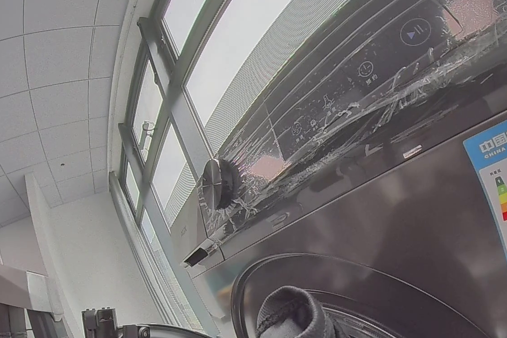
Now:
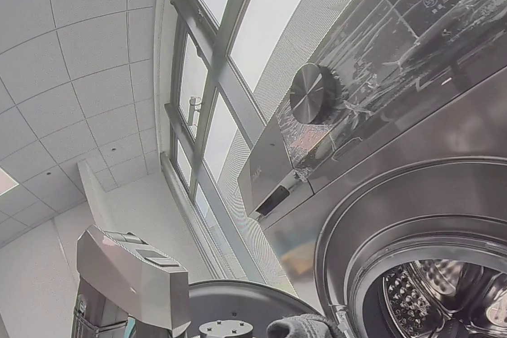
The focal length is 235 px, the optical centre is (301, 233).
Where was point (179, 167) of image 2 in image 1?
[127, 188]
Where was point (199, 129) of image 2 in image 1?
[149, 153]
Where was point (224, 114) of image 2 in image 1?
[174, 145]
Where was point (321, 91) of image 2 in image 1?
[221, 185]
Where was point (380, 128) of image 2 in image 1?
[264, 222]
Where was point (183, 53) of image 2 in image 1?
[142, 77]
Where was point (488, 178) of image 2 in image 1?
[340, 272]
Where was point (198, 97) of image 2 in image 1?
[152, 123]
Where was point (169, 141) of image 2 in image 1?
[120, 161]
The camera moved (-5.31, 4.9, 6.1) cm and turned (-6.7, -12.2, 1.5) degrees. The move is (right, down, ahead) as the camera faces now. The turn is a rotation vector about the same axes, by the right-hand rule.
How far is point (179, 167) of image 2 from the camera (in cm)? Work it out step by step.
Same point in image 1: (127, 188)
Lens distortion: too large to triangulate
Estimated depth ≈ 362.7 cm
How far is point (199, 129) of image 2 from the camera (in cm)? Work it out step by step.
Same point in image 1: (149, 153)
Lens distortion: too large to triangulate
Estimated depth ≈ 229.6 cm
